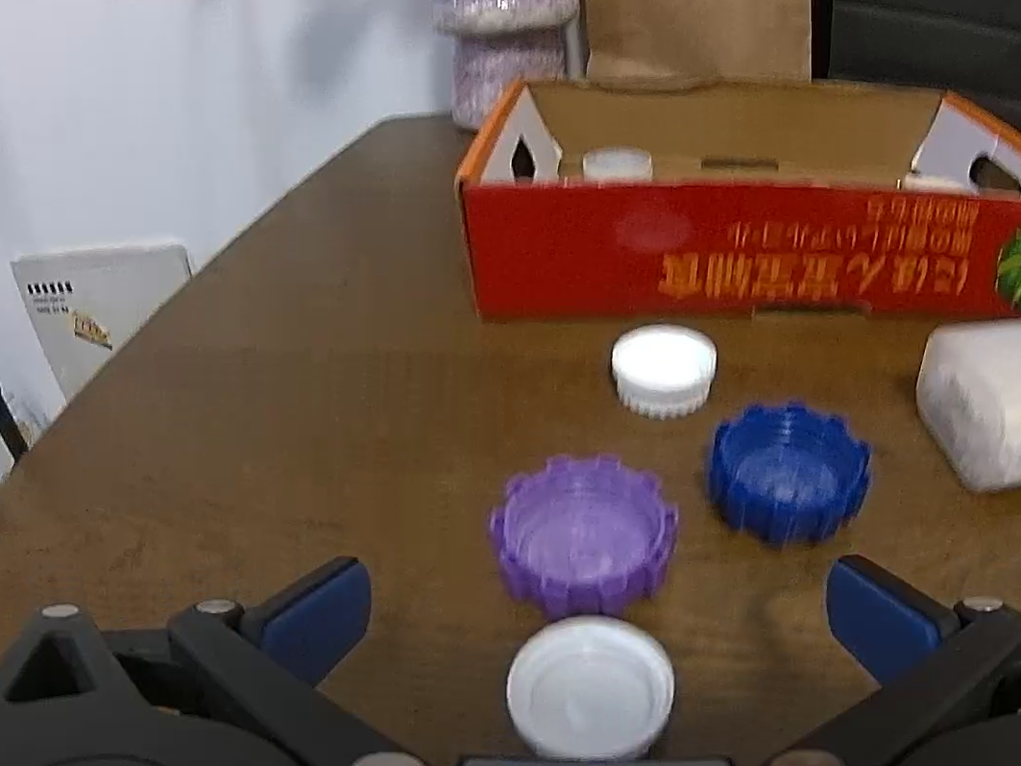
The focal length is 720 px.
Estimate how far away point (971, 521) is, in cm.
22.2
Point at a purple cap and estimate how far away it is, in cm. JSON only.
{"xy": [585, 535], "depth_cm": 20.4}
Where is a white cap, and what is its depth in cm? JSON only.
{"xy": [665, 366], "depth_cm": 27.4}
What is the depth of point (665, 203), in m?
0.295
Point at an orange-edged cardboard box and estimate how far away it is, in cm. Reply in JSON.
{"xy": [783, 193], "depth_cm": 29.1}
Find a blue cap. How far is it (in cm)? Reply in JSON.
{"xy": [788, 475], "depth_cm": 22.7}
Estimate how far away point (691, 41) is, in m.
0.569
